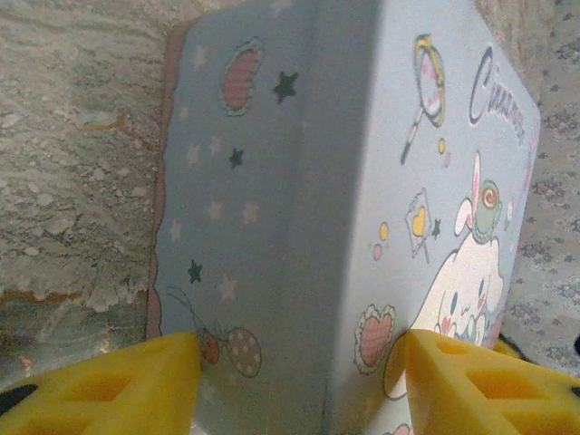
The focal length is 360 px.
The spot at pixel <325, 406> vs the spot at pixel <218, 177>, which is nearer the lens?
the spot at pixel <325, 406>

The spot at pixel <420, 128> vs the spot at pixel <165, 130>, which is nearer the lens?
the spot at pixel <420, 128>

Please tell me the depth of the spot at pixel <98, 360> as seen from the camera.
Its depth is about 0.073 m.

